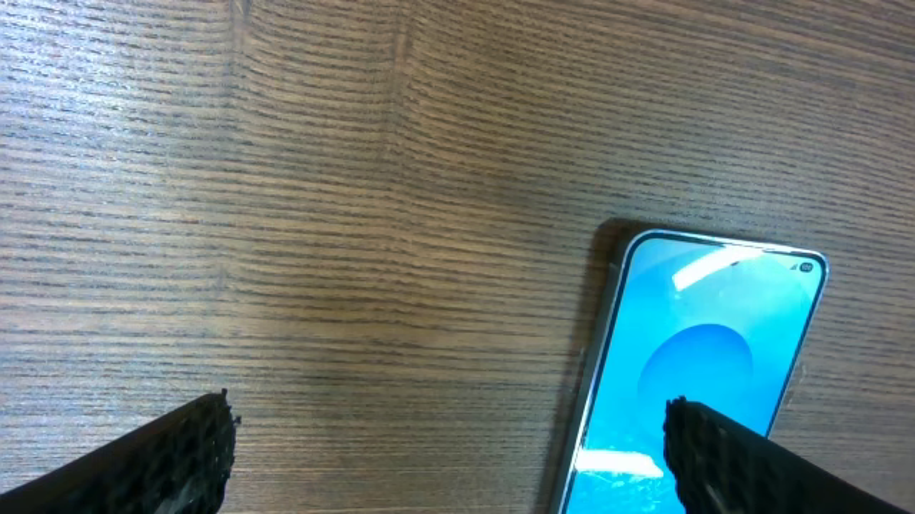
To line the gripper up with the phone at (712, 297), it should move 76 mm right and 1 mm up.
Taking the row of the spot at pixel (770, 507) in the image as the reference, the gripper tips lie above it.
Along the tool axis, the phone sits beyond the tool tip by 48 mm.
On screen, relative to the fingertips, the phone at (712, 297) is higher.
